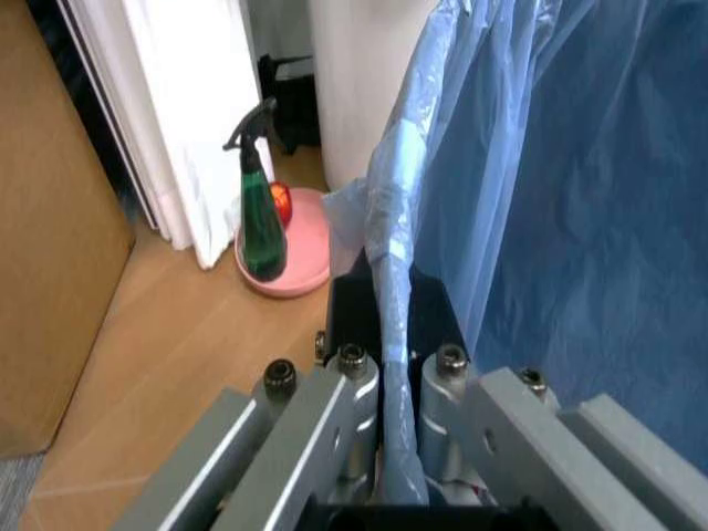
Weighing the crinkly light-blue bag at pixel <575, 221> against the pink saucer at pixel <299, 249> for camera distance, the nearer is the crinkly light-blue bag.
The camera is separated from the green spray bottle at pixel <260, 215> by 22.8in.
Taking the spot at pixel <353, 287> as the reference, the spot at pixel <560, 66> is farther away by 1.8in.
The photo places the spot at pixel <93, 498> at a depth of 17.9in.
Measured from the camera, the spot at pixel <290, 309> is 24.0in away.
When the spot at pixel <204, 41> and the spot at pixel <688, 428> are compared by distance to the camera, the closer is the spot at pixel <688, 428>.
